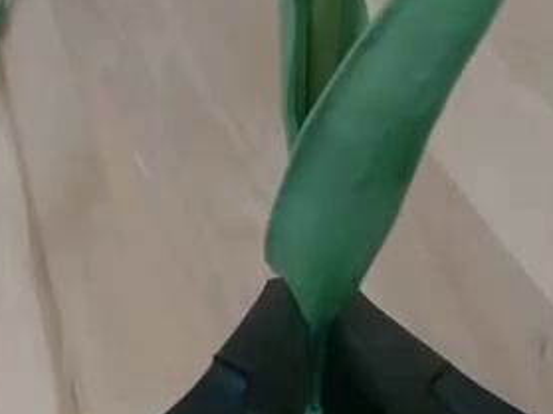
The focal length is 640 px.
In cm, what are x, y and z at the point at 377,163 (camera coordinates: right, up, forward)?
(1.4, 0.6, 8.6)

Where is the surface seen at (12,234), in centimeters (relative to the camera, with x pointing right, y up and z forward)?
(-14.6, -1.5, 34.8)

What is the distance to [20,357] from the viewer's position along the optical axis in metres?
0.305

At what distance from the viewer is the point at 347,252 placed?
9.1 centimetres

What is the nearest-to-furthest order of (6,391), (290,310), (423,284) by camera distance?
(290,310) < (423,284) < (6,391)

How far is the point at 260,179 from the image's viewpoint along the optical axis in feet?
0.960

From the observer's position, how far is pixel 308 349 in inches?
3.15

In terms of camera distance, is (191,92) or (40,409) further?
(191,92)

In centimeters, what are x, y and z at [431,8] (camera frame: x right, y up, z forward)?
(1.9, 2.5, 8.0)

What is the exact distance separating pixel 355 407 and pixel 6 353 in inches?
10.89

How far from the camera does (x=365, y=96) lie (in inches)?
3.29

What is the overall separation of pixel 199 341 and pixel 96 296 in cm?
6.5

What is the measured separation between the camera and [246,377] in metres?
0.069

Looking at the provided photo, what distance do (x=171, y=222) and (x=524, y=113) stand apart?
0.162 meters

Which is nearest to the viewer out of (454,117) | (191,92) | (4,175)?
(454,117)

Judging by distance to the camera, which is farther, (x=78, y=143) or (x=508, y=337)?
(x=78, y=143)

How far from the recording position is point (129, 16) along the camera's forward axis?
393 mm

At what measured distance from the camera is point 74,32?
16.19 inches

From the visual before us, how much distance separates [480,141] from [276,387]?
209mm

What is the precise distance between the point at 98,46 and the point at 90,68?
0.057ft

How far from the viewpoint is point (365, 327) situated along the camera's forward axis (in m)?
0.085

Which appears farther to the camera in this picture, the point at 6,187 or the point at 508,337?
the point at 6,187

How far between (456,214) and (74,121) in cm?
23.1
